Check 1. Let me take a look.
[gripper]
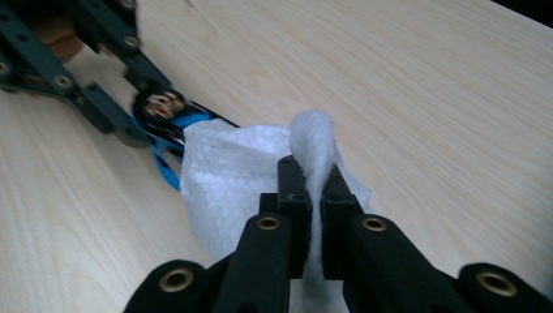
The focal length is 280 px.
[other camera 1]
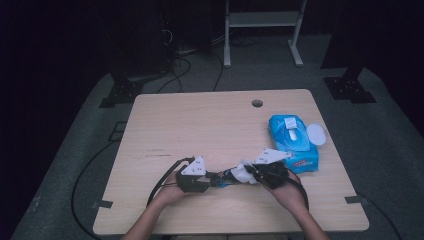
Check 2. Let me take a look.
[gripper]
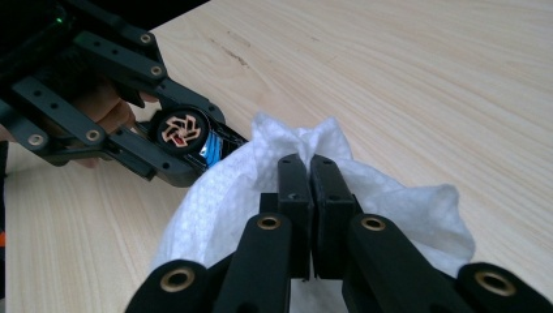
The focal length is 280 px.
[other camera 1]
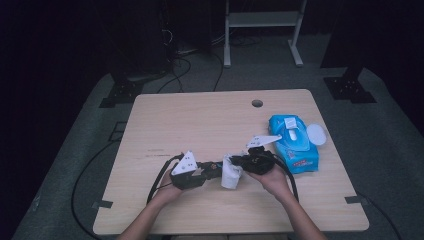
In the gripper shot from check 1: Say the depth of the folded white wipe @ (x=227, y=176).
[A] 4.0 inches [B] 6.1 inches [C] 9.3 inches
[A] 4.0 inches
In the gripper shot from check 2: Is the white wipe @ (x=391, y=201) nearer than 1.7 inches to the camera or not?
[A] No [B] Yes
[A] No
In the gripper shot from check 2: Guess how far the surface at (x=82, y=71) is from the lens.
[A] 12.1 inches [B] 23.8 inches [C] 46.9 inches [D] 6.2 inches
[D] 6.2 inches
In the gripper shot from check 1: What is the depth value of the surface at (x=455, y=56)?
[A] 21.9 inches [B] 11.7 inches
[B] 11.7 inches
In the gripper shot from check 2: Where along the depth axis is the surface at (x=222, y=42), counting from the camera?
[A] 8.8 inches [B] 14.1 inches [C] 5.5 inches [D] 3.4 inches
[B] 14.1 inches
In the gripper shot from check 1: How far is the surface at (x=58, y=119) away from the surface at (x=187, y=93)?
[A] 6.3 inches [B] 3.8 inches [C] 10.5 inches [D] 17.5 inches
[B] 3.8 inches
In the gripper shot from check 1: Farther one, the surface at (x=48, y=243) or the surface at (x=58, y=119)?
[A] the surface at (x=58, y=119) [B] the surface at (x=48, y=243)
[A] the surface at (x=58, y=119)
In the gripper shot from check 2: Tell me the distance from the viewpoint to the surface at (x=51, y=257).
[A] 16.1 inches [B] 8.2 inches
[B] 8.2 inches
